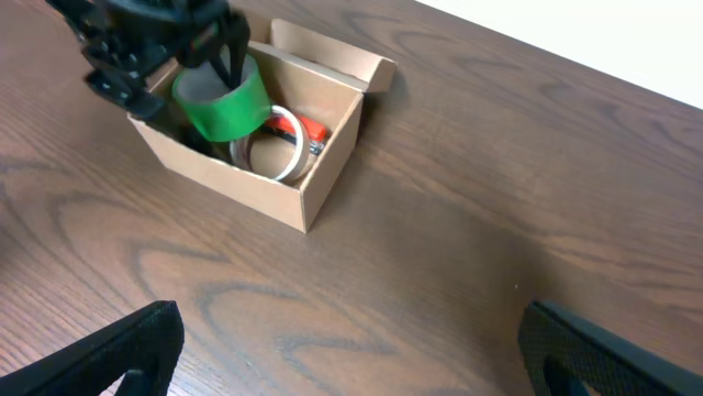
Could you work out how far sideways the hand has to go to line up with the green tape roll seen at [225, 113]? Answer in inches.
I'd say 4.7 inches left.
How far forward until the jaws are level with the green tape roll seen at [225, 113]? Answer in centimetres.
Estimated 26.7 centimetres.
